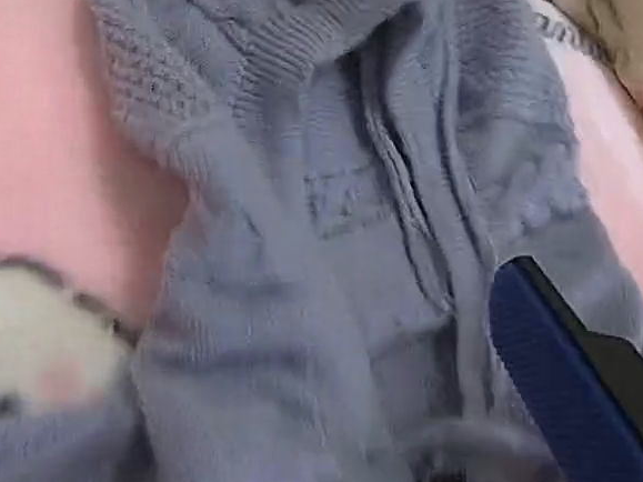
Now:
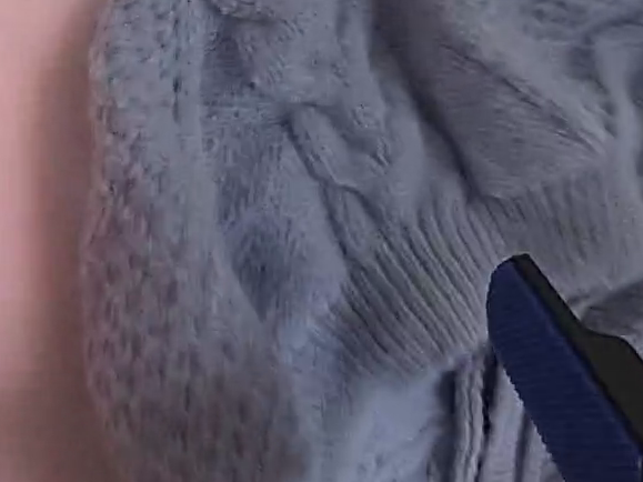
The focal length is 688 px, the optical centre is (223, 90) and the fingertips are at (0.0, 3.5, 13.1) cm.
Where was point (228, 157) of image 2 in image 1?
[164, 22]
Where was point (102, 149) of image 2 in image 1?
[104, 32]
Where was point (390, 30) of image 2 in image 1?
out of view
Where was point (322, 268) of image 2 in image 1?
[229, 57]
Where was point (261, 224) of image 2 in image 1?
[188, 45]
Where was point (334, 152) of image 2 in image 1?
[214, 2]
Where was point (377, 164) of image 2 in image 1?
[236, 1]
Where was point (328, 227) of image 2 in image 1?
[224, 37]
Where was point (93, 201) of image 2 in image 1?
[106, 53]
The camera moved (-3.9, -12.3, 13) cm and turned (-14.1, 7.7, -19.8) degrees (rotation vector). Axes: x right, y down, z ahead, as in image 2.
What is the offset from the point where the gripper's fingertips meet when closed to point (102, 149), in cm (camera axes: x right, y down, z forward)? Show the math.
In image 1: (104, 32)
Lens distortion: small
Corrected for the turn = (104, 32) rotated by (14.1, -7.7, 19.8) degrees = (57, -206)
Disparity in y = -206 - 149 = -355 px
Pixels from centre = -206 - 90 = -296 px
Depth = (focal length * move down - pixels from centre * move ahead) / disparity = (688 * (-12.3) - (-296) * 13) / (-355) = (-8462.4 - (-3848)) / (-355) = -4614.4 / (-355) = 13.0 cm
Right of the camera = (x - centre x) * depth / focal length = (102 - 223) * 13.0 / 688 = -2.3 cm
Down from the camera = (y - centre y) * depth / focal length = (149 - 90) * 13.0 / 688 = 1.1 cm
From the fingertips = (right, down, depth) - fingertips = (-2.3, 1.1, 13.0) - (0.0, 3.5, 13.1) = (-2.3, -2.4, -0.1) cm
Between the fingers? no
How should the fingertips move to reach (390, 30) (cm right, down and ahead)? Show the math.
In image 1: out of view, so can't triangulate
Depth by eye ≈ 14.2 cm
Right of the camera = (x - centre x) * depth / focal length = (390 - 223) * 14.2 / 688 = 3.4 cm
Down from the camera = (y - centre y) * depth / focal length = (30 - 90) * 14.2 / 688 = -1.2 cm
From the fingertips = (right, down, depth) - fingertips = (3.4, -1.2, 14.2) - (0.0, 3.5, 13.1) = (3.4, -4.7, 1.1) cm
Between the fingers? no
